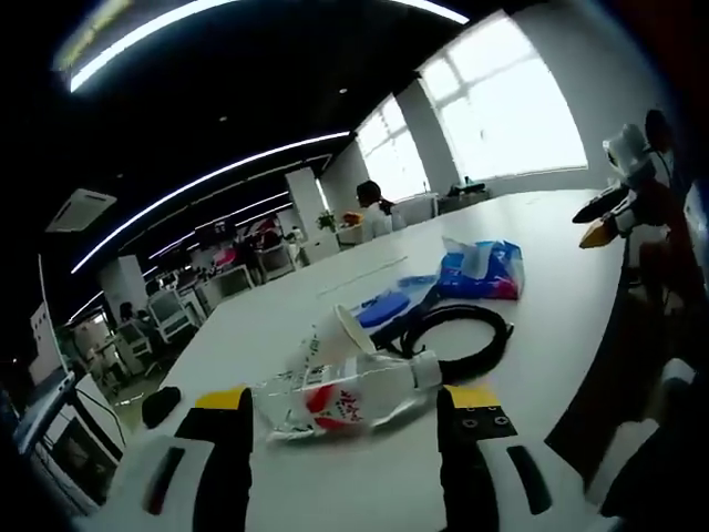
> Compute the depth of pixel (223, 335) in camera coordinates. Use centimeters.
58.2 cm
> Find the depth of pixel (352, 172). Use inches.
213.5 in
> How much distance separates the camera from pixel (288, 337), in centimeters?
43.2 cm
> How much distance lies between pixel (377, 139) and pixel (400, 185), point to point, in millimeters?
1148 mm
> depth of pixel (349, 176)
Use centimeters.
556.6 cm
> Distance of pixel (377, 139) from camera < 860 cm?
yes
